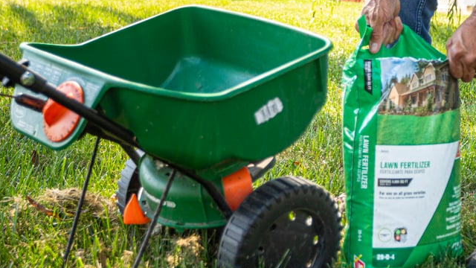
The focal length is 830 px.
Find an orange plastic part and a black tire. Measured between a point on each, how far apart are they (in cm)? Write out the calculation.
Orange plastic part: pixel (62, 114), depth ≈ 138.2 cm
Black tire: pixel (282, 233), depth ≈ 151.7 cm
Gap in the image plane ≈ 41.8 cm
Depth gap = 151.7 - 138.2 = 13.5 cm
Straight-line distance = sqrt(gap in the image plane^2 + depth gap^2) = sqrt(41.8^2 + 13.5^2) = 43.9 cm
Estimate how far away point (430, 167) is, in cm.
162.9
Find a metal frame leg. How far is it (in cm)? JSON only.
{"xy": [79, 205], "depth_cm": 158.4}
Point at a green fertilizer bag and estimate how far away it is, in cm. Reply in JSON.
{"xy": [399, 157], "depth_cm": 161.1}
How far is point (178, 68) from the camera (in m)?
1.779
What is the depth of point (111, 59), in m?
1.667
